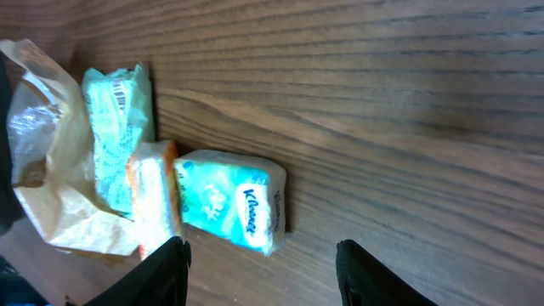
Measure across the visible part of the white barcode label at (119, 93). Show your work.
Real span: about 2.3 cm
Endpoints: (115, 79), (124, 109)
Apparent span = sqrt((124 - 115)^2 + (109 - 79)^2) = 31 px
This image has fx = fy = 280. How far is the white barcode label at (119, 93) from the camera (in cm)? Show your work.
Distance = focal length * real span / apparent span = 280 * 2.3 / 31 = 20.8 cm
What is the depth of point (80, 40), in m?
0.25
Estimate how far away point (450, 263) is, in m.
0.13
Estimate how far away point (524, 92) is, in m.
0.11
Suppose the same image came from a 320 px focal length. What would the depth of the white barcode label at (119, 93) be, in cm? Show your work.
Distance = focal length * real span / apparent span = 320 * 2.3 / 31 = 23.7 cm
